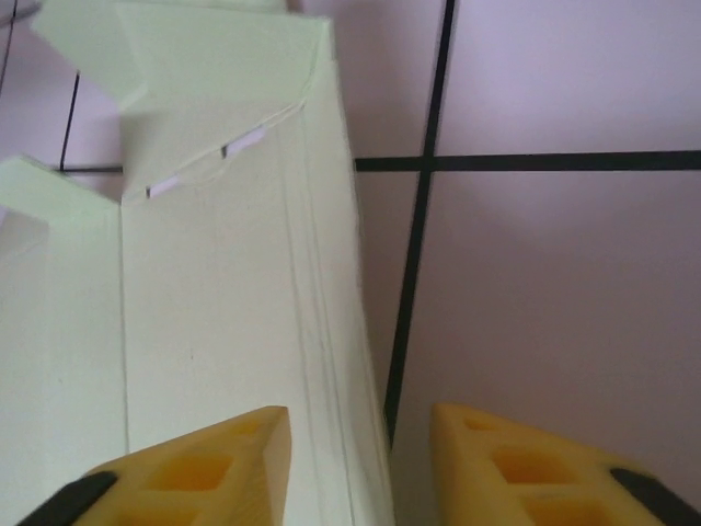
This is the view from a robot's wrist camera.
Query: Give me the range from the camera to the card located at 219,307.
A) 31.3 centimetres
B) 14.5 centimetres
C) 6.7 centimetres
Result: B
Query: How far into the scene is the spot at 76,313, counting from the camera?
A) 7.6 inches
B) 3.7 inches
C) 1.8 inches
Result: A
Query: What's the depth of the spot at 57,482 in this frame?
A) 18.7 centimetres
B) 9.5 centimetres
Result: A
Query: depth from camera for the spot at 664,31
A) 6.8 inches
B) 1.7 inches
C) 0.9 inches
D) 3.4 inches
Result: D
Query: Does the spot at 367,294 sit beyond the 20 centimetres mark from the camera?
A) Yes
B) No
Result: B
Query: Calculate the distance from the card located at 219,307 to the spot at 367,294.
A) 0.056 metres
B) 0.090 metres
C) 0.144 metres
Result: A
